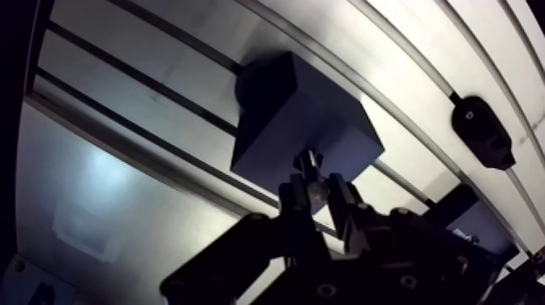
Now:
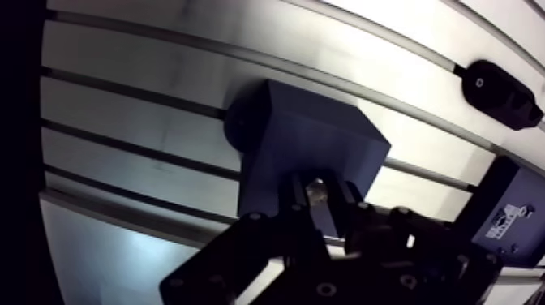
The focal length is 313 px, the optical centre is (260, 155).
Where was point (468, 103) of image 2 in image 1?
[453, 129]
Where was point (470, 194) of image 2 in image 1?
[427, 208]
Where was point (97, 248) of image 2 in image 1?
[67, 163]
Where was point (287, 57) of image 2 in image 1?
[311, 34]
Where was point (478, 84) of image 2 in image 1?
[468, 116]
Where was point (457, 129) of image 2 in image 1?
[435, 147]
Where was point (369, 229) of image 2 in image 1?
on the gripper
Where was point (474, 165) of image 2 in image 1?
[439, 183]
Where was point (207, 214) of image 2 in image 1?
[185, 155]
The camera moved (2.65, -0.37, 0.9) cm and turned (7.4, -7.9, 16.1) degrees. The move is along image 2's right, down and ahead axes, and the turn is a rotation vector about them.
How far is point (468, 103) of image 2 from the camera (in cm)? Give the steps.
Same point in image 1: (453, 129)
Lens distortion: too large to triangulate
Estimated depth ≈ 23.0 cm
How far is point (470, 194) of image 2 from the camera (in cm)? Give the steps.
Same point in image 1: (427, 208)
Lens distortion: too large to triangulate
Estimated depth ≈ 27.8 cm
